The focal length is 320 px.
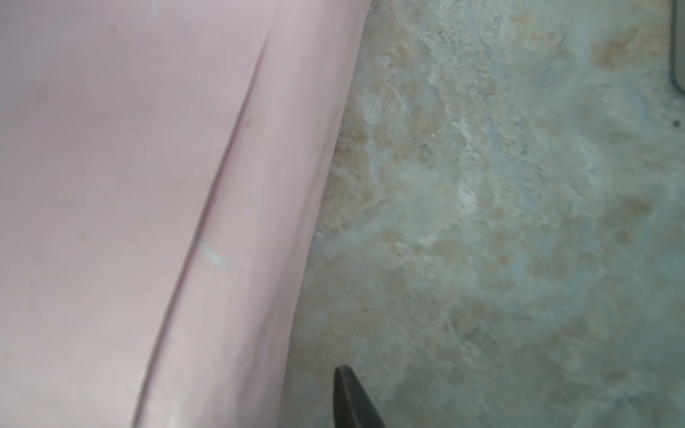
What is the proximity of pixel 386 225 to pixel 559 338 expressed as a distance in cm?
6.5

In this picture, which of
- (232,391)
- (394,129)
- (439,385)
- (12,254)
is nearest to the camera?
(12,254)

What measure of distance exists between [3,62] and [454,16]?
0.162 meters

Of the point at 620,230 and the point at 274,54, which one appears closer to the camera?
the point at 274,54

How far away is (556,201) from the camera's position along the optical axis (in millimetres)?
131

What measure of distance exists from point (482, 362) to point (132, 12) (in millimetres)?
144

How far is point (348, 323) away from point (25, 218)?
0.328ft

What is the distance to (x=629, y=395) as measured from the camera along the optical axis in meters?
0.118

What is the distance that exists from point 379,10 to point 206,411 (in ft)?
0.528

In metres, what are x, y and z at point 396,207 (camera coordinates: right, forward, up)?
(0.020, 0.131, 0.003)

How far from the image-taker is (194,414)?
0.059 meters

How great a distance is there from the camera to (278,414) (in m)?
0.114

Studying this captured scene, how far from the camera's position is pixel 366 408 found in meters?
0.078

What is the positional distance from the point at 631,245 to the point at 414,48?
104 mm

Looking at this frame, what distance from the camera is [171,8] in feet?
0.236

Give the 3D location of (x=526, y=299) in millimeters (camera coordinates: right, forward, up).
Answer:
(62, 124, -28)

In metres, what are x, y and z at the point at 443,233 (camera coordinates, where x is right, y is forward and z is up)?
(0.036, 0.129, -0.007)

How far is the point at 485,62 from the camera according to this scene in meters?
0.144

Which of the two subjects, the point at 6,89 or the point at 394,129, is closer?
the point at 6,89

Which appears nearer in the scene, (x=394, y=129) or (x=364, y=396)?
(x=364, y=396)

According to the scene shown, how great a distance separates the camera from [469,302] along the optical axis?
0.123 metres

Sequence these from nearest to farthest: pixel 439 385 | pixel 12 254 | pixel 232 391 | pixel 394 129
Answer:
pixel 12 254 → pixel 232 391 → pixel 439 385 → pixel 394 129

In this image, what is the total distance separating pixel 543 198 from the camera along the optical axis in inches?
5.18
